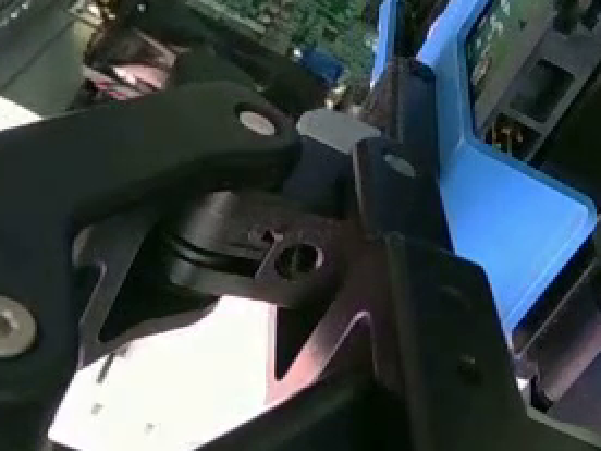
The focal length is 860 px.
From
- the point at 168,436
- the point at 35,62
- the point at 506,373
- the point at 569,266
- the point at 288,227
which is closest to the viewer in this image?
the point at 506,373

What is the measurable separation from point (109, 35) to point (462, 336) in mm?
297

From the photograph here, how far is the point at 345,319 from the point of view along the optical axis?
3.90 inches

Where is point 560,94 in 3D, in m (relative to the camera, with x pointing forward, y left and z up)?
(0.128, -0.040, 0.020)

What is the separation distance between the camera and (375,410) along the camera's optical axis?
0.08 metres

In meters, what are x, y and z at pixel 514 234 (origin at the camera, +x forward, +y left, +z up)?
(0.127, -0.032, -0.001)

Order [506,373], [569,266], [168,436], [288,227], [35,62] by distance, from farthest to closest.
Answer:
1. [168,436]
2. [35,62]
3. [569,266]
4. [288,227]
5. [506,373]

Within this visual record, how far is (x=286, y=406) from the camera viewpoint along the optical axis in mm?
81

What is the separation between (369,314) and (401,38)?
13.2cm

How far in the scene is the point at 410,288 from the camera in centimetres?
9.0

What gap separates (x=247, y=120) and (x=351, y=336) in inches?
1.27

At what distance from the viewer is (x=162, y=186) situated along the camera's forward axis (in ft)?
0.31

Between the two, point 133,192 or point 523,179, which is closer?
point 133,192

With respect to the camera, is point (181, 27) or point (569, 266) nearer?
point (569, 266)

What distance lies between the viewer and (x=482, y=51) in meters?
0.15

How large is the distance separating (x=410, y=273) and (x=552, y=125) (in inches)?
2.05

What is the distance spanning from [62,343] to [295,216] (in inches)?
1.64

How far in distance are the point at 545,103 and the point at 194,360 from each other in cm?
51.2

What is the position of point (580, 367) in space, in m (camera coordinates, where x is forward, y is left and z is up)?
(0.123, -0.041, -0.021)

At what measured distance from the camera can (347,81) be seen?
46.5cm

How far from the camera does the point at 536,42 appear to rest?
12.7 centimetres

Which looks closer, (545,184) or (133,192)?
(133,192)

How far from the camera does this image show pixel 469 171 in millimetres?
124
